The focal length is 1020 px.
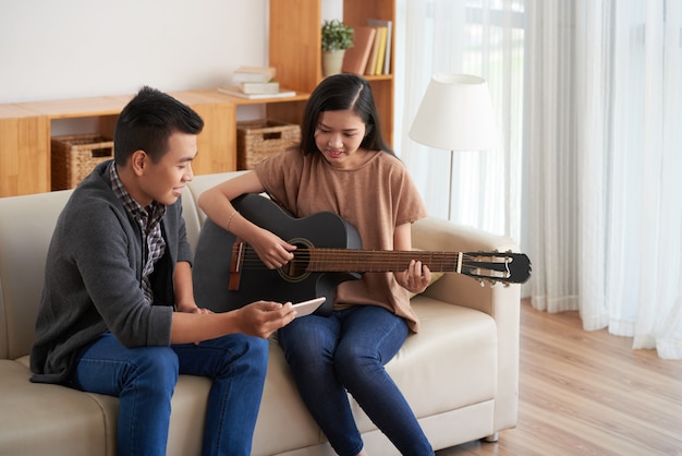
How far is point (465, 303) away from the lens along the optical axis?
2854 mm

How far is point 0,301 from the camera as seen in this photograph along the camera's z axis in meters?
2.48

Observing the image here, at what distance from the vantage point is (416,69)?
4441mm

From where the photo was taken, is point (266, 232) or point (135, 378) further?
point (266, 232)

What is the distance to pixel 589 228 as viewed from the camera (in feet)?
12.4

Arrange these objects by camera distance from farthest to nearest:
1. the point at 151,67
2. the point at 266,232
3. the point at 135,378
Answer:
1. the point at 151,67
2. the point at 266,232
3. the point at 135,378

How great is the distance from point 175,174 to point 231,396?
19.6 inches

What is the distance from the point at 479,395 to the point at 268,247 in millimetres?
708

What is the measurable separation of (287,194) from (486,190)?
167 cm

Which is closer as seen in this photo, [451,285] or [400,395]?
[400,395]

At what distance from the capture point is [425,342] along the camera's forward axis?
2609 millimetres

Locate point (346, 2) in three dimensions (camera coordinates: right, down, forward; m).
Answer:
(0.03, -0.98, 4.45)

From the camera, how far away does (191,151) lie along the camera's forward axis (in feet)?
7.31

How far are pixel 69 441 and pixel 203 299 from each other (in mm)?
617

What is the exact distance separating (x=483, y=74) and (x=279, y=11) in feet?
2.92

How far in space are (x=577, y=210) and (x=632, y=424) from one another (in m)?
1.17

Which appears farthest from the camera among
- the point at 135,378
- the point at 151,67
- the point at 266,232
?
the point at 151,67

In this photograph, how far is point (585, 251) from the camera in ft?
12.5

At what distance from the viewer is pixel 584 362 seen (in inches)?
136

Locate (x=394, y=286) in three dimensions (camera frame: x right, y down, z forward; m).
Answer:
(0.14, 0.15, 2.62)

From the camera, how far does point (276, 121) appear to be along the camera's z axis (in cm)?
436

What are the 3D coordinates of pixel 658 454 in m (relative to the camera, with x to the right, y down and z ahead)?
(0.86, 0.61, 2.77)
